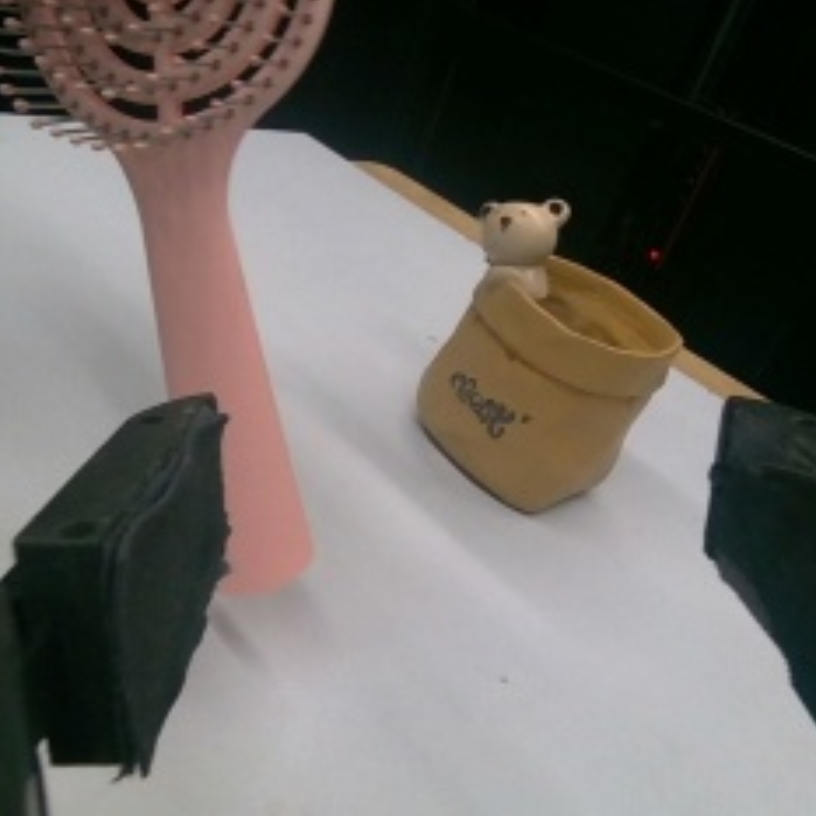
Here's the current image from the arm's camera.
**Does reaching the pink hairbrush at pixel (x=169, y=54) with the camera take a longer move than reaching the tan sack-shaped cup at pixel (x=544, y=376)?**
No.

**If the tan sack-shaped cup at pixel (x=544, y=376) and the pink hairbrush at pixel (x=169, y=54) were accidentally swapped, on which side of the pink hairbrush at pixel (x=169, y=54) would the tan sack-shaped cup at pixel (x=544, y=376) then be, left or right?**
Left.

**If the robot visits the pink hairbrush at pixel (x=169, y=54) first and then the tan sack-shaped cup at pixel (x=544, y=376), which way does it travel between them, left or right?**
Right.

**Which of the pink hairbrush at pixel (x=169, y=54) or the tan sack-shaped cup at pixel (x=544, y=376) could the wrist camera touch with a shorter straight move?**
The pink hairbrush.

